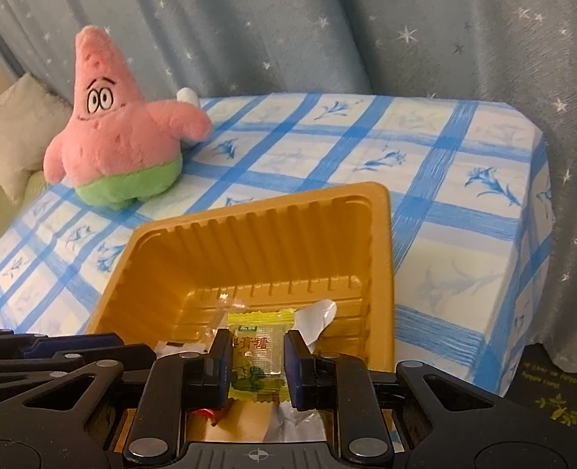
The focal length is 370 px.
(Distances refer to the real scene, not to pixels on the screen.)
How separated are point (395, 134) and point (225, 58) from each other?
0.471 m

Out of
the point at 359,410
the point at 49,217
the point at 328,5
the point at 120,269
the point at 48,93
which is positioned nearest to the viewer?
the point at 359,410

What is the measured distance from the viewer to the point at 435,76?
0.506 m

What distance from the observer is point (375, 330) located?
0.176 m

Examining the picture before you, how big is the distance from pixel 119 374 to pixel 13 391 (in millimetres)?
46

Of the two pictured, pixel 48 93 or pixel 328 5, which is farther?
pixel 48 93

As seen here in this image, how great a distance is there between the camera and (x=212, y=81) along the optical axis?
754mm

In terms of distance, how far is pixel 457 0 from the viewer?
39.1 cm

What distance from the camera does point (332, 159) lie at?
1.377 ft

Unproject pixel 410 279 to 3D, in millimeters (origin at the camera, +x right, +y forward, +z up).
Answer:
(92, 271, -33)

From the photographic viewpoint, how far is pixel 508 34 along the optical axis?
1.197ft

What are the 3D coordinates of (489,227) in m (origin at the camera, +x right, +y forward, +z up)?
(0.166, 0.278, 0.007)

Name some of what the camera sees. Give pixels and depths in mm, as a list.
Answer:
- plush (114, 138): 404 mm
- gold tray (259, 223): 279 mm
- cloth (434, 183): 337 mm
- yellow candy (259, 354): 136 mm

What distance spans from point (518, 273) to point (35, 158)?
1.412 meters

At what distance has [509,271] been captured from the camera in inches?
9.69

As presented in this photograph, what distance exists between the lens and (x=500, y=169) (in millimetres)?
324

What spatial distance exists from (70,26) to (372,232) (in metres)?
1.097

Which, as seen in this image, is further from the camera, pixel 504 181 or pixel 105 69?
pixel 105 69
